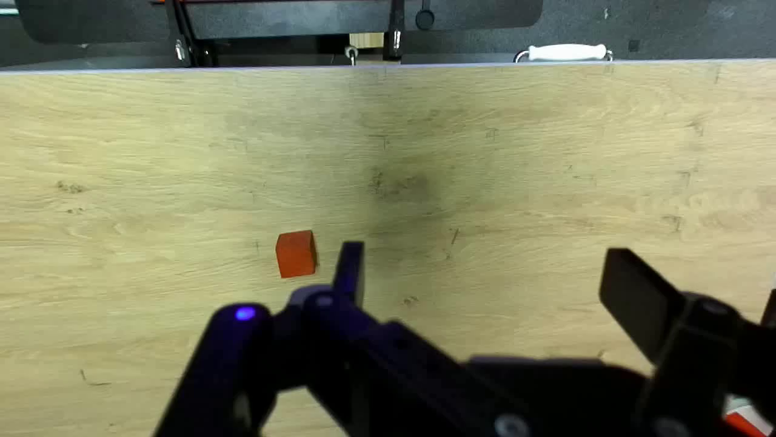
the cubic orange block z distance from camera: 51.1 centimeters
width across the cubic orange block: 4.4 centimeters
